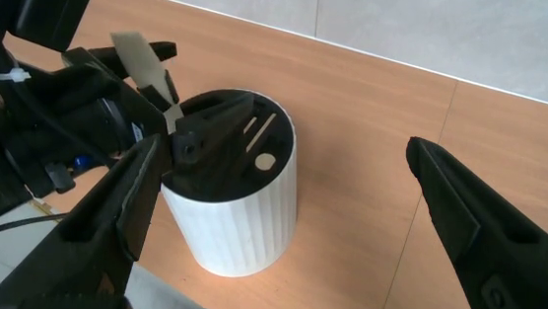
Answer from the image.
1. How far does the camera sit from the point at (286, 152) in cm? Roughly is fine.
32 centimetres
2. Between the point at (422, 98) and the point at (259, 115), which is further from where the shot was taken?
the point at (422, 98)
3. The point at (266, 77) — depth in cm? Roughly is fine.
67 centimetres
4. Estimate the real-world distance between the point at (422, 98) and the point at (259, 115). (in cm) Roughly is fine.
40 centimetres
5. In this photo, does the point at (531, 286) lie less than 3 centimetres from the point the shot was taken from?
no
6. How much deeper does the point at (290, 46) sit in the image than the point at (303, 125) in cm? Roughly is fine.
16 centimetres
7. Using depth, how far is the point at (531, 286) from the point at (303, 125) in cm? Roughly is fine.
51 centimetres
